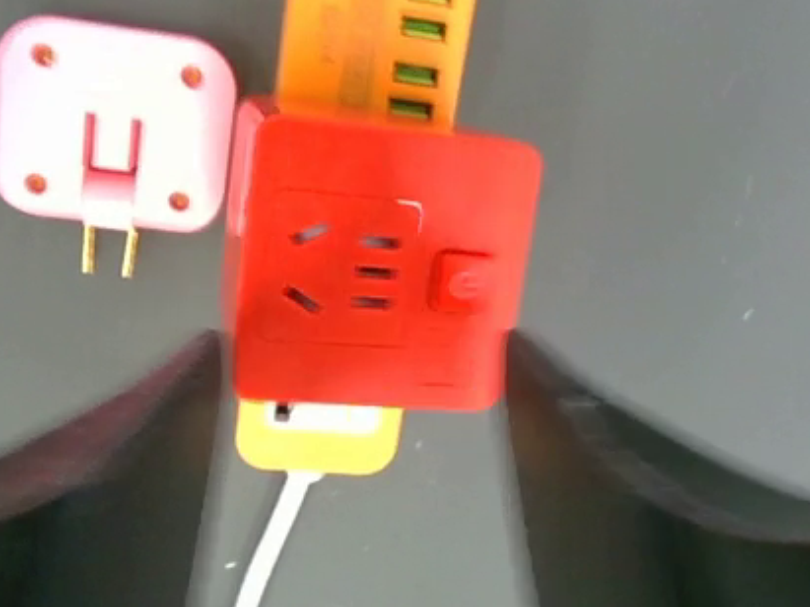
Q: Which word wrongly describes where the plug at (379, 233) is relative to the pink adapter, left or right?
A: Left
Q: In standard pixel coordinates, does the pink adapter have a larger x-coordinate than the plug?
A: No
Q: Which of the pink adapter or the plug has the larger y coordinate if y increases downward in the image?
A: The plug
Q: Rotating the picture 90 degrees counterclockwise, which would sit farther left, the pink adapter or the plug?
A: The pink adapter
